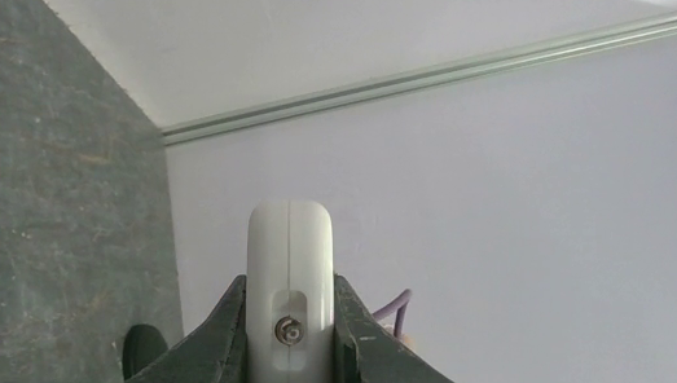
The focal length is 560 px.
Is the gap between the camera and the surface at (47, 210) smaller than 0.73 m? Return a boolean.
true
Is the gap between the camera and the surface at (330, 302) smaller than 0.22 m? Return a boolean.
true
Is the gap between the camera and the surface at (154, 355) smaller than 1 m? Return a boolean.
true
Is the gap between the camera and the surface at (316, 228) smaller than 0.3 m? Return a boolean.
true
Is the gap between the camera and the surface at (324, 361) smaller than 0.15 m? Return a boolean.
true
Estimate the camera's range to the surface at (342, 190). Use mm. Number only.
942
